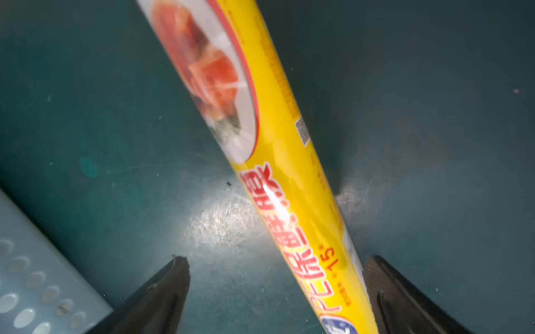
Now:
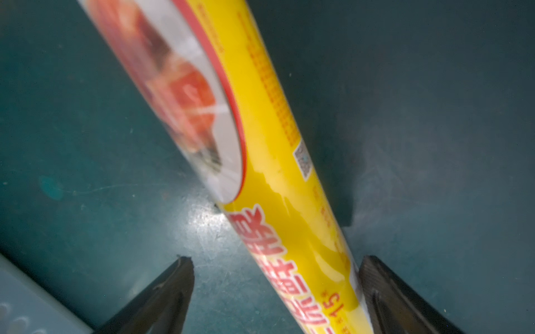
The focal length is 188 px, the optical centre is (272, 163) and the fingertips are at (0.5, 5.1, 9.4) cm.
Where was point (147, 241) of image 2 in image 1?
[166, 218]
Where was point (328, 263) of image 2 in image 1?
[323, 220]
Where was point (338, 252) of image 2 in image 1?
[332, 212]
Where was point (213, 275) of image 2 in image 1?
[223, 252]
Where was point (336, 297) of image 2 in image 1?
[331, 251]
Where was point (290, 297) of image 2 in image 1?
[292, 251]
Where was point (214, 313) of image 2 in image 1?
[222, 291]
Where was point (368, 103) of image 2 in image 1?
[356, 92]
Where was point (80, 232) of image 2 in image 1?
[109, 209]
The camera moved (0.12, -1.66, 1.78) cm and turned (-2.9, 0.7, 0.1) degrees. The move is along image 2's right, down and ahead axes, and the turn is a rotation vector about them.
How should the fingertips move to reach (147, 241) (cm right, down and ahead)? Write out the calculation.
Same point in image 1: (166, 218)
Lens distortion: small
With the camera's turn undone = (166, 218) rotated by (2.9, -0.7, -0.1) degrees = (164, 208)
Parallax in y = 208 - 241 = -33 px
Pixels from centre = 208 - 163 = 45 px
Depth = (focal length · move down - pixels from centre · move ahead) / parallax = (188 · (-1.66) - 45 · 1.78) / (-33) = (-312.08 - 80.1) / (-33) = -392.18 / (-33) = 11.9 cm
Right of the camera ≈ -7.9 cm
Down from the camera ≈ 4.6 cm
Offset = (right, down, depth) - fingertips = (-7.9, 4.6, 11.9) - (0.5, 5.1, 9.4) = (-8.4, -0.5, 2.5) cm
Between the fingers? no
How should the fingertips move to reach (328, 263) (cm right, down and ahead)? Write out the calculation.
Same point in image 1: (323, 220)
Lens distortion: small
With the camera's turn undone = (323, 220) rotated by (2.9, -0.7, -0.1) degrees = (320, 210)
Parallax in y = 210 - 263 = -53 px
Pixels from centre = 210 - 163 = 47 px
Depth = (focal length · move down - pixels from centre · move ahead) / parallax = (188 · (-1.66) - 47 · 1.78) / (-53) = (-312.08 - 83.66) / (-53) = -395.74 / (-53) = 7.5 cm
Right of the camera ≈ 2.2 cm
Down from the camera ≈ 3.7 cm
Offset = (right, down, depth) - fingertips = (2.2, 3.7, 7.5) - (0.5, 5.1, 9.4) = (1.7, -1.4, -1.9) cm
Between the fingers? no
